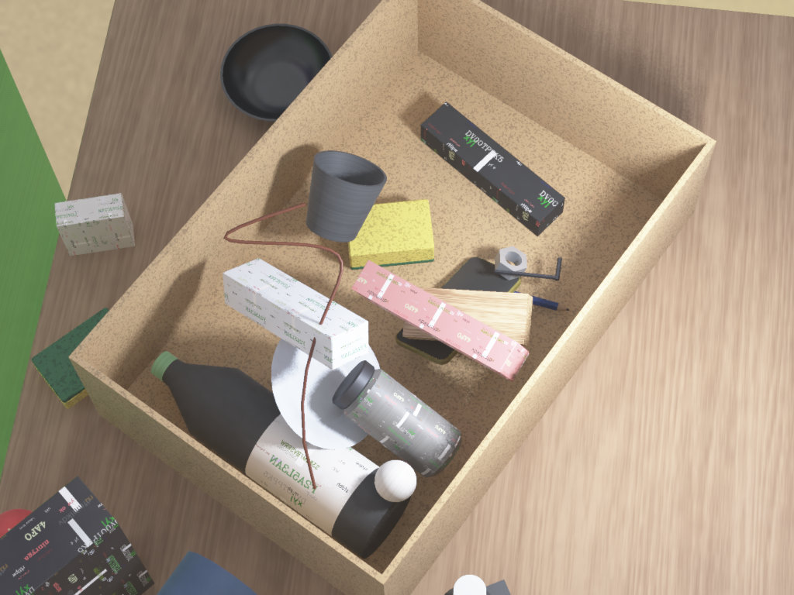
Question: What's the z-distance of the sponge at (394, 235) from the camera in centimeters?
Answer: 185 centimetres

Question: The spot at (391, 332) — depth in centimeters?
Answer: 184 centimetres

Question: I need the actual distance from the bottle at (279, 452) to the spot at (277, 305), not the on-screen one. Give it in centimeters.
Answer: 16 centimetres

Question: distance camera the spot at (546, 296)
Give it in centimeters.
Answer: 186 centimetres

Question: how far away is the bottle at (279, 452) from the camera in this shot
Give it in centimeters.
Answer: 170 centimetres

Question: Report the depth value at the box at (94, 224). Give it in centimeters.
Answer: 183 centimetres

